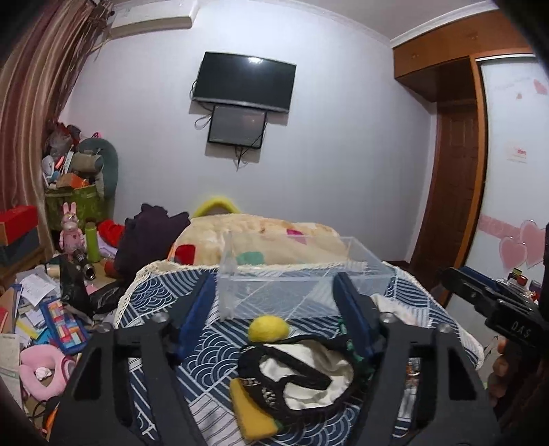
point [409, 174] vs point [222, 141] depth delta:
0.48 metres
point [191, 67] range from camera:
1.23 metres
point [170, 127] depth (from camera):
1.35 metres
